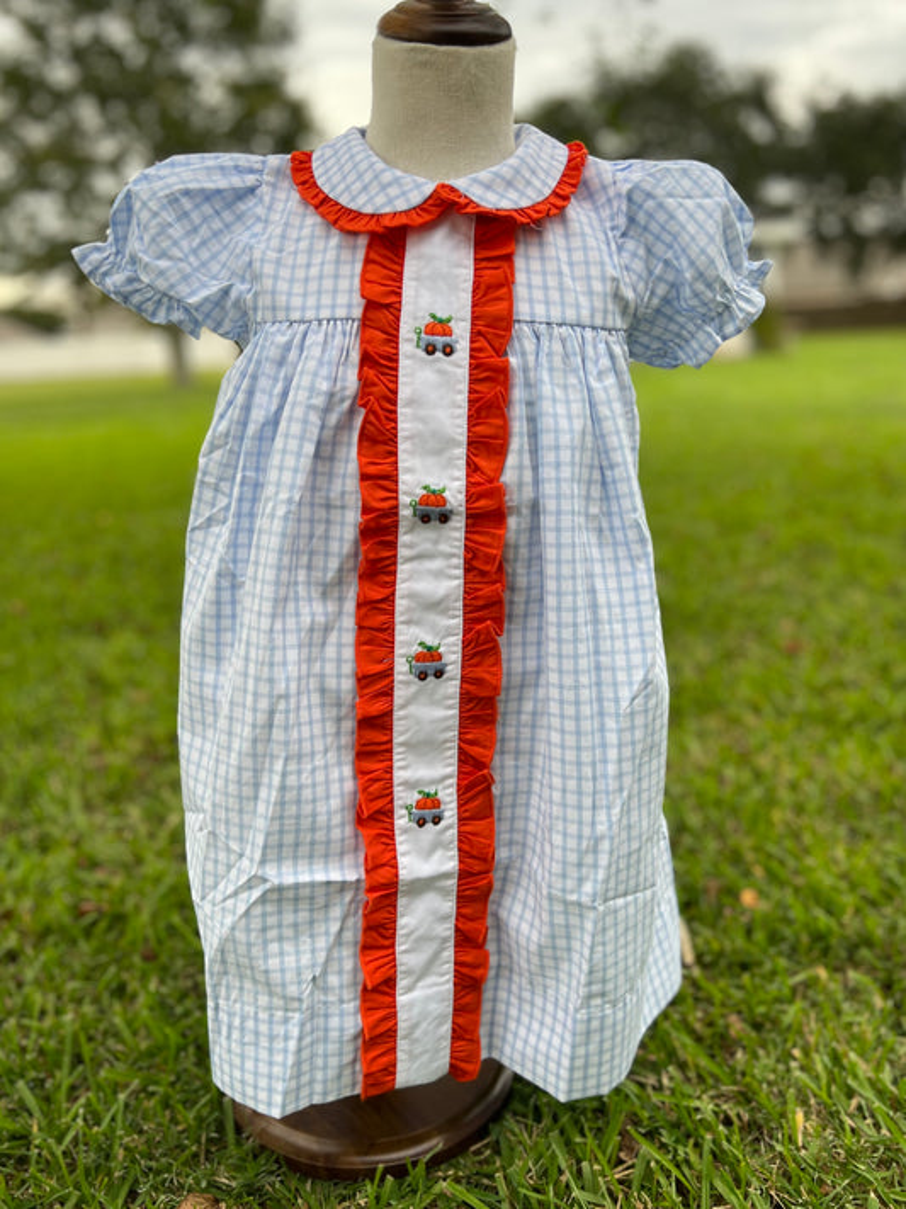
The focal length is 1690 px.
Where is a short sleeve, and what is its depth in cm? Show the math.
Location: (685, 261)
Opposite edges: (672, 162), (697, 364)
Size in pixels = sqrt((697 - 672)**2 + (364 - 162)**2) = 204 px
Physical size ~ 11.7 cm
Depth = focal length * physical size / size in pixels = 1690 * 11.7 / 204 = 96.9 cm
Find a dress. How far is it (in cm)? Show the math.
Location: (429, 602)
Opposite edges: (422, 1078), (429, 187)
Size in pixels = sqrt((429 - 422)**2 + (1078 - 187)**2) = 891 px
Physical size ~ 50.8 cm
Depth = focal length * physical size / size in pixels = 1690 * 50.8 / 891 = 96.4 cm
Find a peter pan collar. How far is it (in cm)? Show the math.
Location: (424, 199)
Opposite edges: (298, 186), (580, 179)
Size in pixels = sqrt((580 - 298)**2 + (186 - 179)**2) = 282 px
Physical size ~ 15.7 cm
Depth = focal length * physical size / size in pixels = 1690 * 15.7 / 282 = 94.1 cm
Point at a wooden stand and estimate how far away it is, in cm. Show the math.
Location: (383, 1126)
Opposite edges: (250, 1136), (505, 1099)
Size in pixels = sqrt((505 - 250)**2 + (1136 - 1099)**2) = 258 px
Physical size ~ 16.0 cm
Depth = focal length * physical size / size in pixels = 1690 * 16.0 / 258 = 104.8 cm
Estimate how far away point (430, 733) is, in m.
0.967
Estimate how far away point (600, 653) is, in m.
0.963
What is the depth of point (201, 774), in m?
0.996
